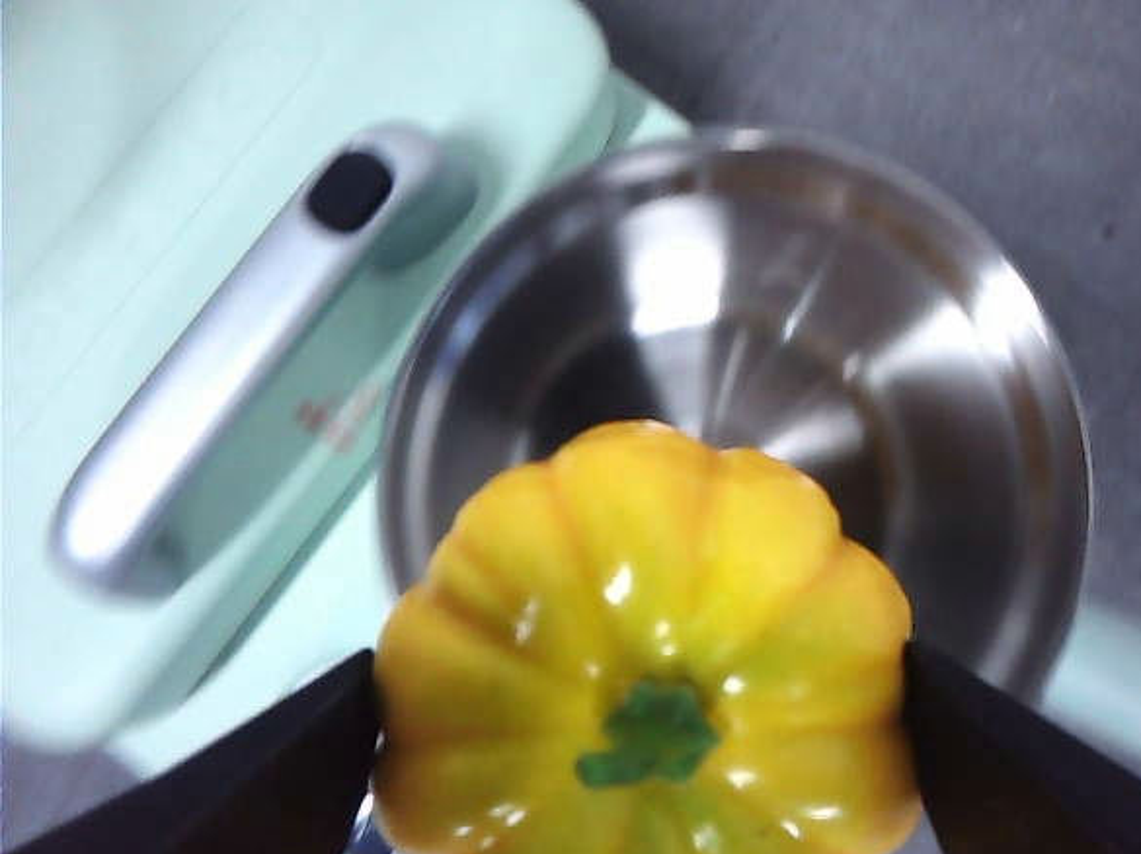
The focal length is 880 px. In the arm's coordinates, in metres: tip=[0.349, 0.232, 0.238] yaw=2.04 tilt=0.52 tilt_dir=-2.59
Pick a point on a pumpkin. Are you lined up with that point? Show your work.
Pumpkin: at (644, 749)
Spot straight below the gripper: (646, 676)
Error right in the picture: about 0.001 m
Error up in the picture: about -0.005 m
Picture right, in the arm's axes = (cos(yaw), sin(yaw)) = (cos(2.04), sin(2.04)) = (-0.452, 0.892)
Picture up, in the arm's axes = (-sin(yaw), cos(yaw)) = (-0.892, -0.452)
Move = error right * picture right + error up * picture up = 0.001 * (-0.452, 0.892) + (-0.005) * (-0.892, -0.452) = (0.004, 0.003) m
Target = tip + move = (0.349, 0.232) + (0.004, 0.003) = (0.353, 0.235) m
Distance to move = sqrt(0.004^2 + 0.003^2) = 0.005 m
Lined up (within 0.02 m)? 0.005 < 0.02, so yes
